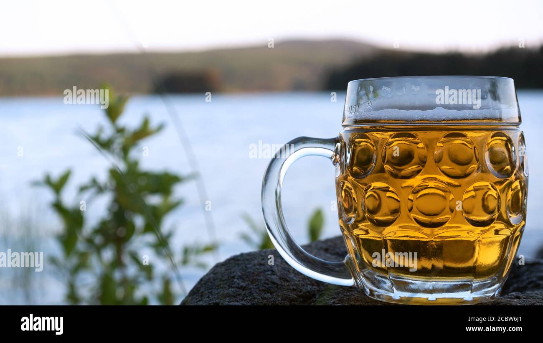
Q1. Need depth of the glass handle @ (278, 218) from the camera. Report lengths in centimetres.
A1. ~45.1 cm

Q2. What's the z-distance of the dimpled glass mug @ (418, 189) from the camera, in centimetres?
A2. ~41.8 cm

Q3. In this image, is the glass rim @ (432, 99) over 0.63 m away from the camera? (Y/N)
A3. N

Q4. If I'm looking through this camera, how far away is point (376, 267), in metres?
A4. ~0.435 m

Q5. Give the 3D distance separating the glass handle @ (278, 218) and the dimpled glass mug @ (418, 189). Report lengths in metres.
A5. ~0.083 m

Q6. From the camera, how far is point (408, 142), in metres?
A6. ~0.420 m

